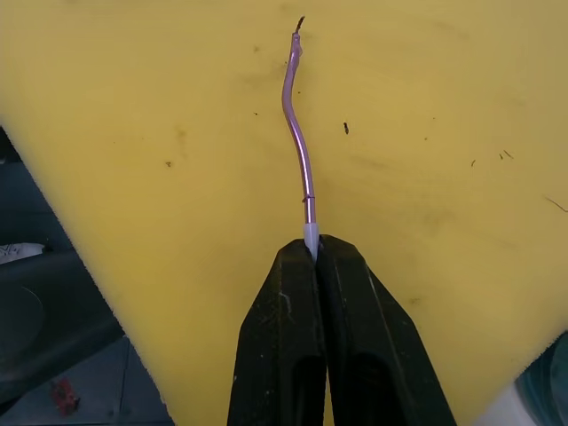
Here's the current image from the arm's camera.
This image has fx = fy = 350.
Prompt: distance camera the spot at pixel (168,209)
Use centimeters.
Response: 11.6 centimetres.

Prompt: How far does the spot at pixel (69,153) lie from the point of view of this shot? Use centimeters.
Response: 11.8 centimetres.

Prompt: For this image, is the camera closer to the spot at pixel (311,216) or not, when compared with the spot at pixel (228,102)?
Response: Yes.

Prompt: Estimate the distance that separates the spot at pixel (470,162) and the spot at pixel (228,102). Use centimeters.
Response: 9.4 centimetres.

Prompt: Depth estimate for the spot at pixel (470,162), please. Use centimeters.
Response: 12.9 centimetres.

Prompt: Report the point-to-point distance between the spot at pixel (160,299) and the spot at pixel (69,153). Use centimeters.
Response: 6.0 centimetres.

Prompt: In this picture, how far from the camera is the spot at pixel (160,299)? Use centimeters.
Response: 10.8 centimetres.

